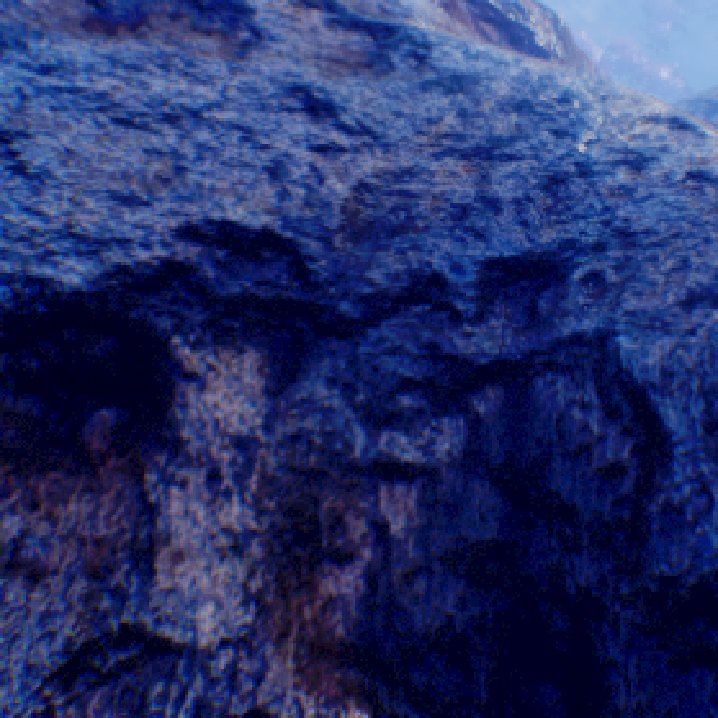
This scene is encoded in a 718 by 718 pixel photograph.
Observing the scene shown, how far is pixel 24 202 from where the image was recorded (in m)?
3.10

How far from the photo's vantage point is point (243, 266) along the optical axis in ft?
10.9

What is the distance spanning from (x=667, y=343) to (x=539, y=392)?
1.82ft

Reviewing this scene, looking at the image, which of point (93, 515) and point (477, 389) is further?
point (477, 389)

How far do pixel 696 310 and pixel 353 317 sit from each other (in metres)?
1.41

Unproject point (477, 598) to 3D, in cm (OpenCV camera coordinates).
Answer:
(47, 86, 330)

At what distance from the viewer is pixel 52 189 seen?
3.14m

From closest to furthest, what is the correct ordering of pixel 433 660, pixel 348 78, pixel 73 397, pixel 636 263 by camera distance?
pixel 73 397 → pixel 433 660 → pixel 636 263 → pixel 348 78

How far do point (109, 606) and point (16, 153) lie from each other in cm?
156

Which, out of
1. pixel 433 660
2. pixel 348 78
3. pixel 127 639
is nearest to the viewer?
pixel 127 639

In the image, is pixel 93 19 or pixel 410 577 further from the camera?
pixel 93 19

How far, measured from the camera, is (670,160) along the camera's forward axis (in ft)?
12.0

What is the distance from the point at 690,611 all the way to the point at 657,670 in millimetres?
228

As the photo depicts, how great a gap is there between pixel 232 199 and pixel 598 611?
82.5 inches

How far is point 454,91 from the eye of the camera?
3.85m

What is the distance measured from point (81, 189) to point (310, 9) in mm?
1550

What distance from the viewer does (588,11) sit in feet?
63.6

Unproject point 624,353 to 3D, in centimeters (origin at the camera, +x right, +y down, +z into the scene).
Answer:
(106, -2, 323)

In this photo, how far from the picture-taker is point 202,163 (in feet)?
11.0

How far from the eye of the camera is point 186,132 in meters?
3.36

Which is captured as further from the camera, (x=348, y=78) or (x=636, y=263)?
(x=348, y=78)

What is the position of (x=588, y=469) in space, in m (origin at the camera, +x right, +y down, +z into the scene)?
(0.89, 0.42, 3.21)

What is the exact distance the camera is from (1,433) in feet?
9.58
